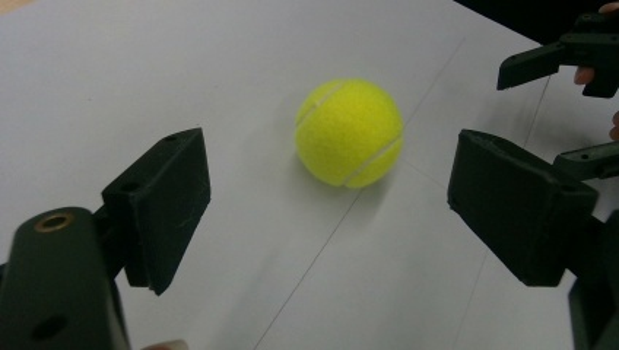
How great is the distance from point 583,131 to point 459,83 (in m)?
0.124

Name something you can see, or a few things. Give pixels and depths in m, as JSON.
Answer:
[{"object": "tennis ball", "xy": [349, 133], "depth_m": 0.169}]

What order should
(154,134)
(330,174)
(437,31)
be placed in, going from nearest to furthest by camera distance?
(330,174)
(154,134)
(437,31)

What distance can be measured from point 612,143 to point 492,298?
0.110 m

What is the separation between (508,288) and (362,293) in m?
0.100

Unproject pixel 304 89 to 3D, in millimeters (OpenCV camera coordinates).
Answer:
(-4, -70, 257)

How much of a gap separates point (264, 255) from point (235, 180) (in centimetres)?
5.3

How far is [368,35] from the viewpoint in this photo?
0.310 m

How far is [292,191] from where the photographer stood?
0.210 metres

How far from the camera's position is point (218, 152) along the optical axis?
21.4cm

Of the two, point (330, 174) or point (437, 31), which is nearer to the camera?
point (330, 174)

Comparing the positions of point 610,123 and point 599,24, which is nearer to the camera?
point 599,24

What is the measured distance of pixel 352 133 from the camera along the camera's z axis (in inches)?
6.64

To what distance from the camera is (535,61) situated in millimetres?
222

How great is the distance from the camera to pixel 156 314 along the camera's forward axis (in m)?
0.160

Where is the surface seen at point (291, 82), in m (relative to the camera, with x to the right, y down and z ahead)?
(-0.015, -0.076, 0.258)

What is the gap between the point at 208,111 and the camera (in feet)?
0.751

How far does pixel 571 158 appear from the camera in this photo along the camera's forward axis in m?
0.172
